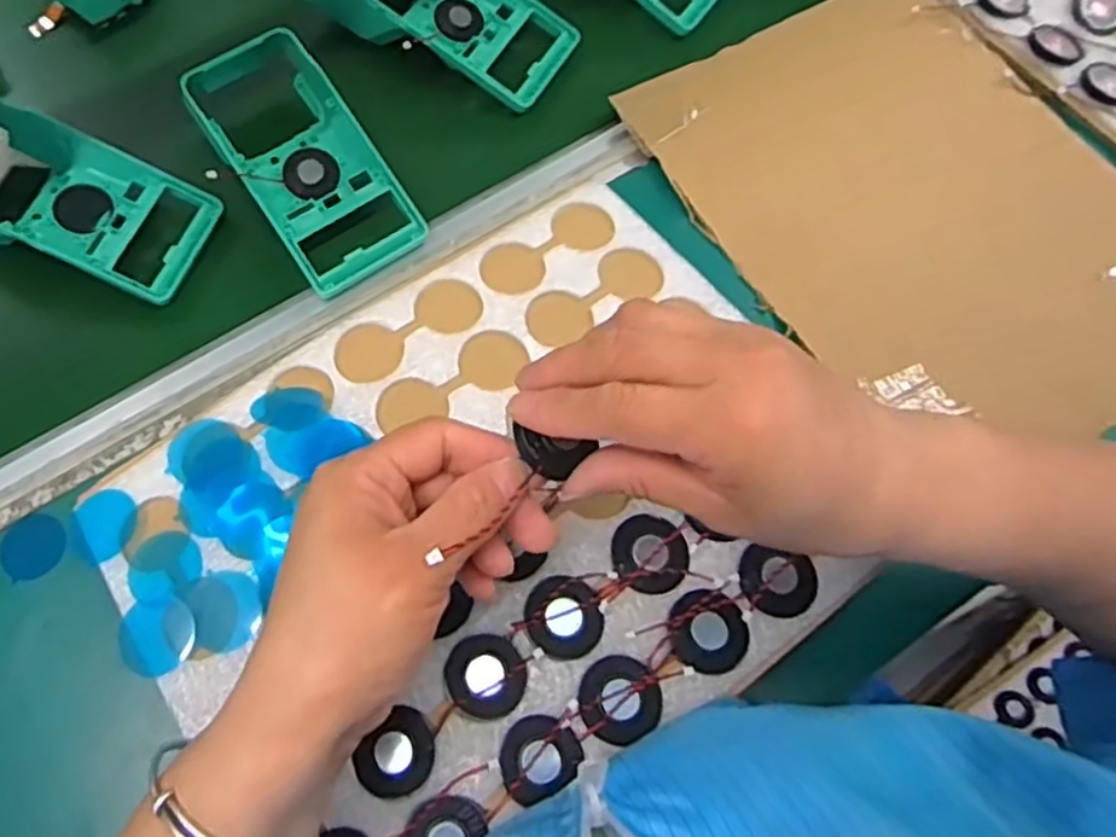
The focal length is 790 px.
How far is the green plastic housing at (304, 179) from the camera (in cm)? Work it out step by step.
Endpoints: (227, 51), (378, 272)
Physical span ≈ 16.8 cm
Span in pixels = √((378 - 227)² + (272 - 51)²) = 268 px
Distance = focal length × physical span / span in pixels = 790 × 16.8 / 268 = 49.5 cm
